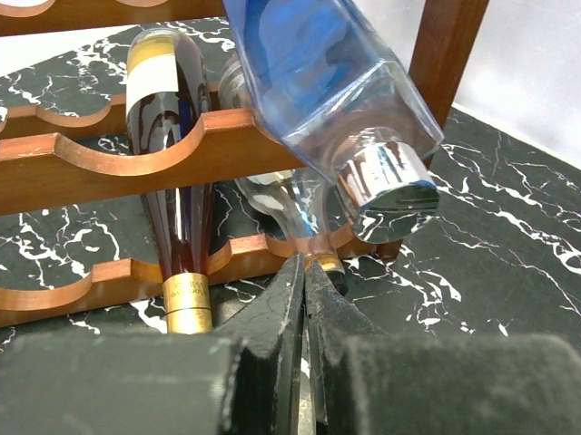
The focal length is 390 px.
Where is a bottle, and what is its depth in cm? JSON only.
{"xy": [343, 111], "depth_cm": 14.7}
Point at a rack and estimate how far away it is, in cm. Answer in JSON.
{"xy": [34, 138], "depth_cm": 18.6}
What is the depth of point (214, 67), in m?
0.51
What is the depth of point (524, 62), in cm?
42.7
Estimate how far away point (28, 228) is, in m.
0.34
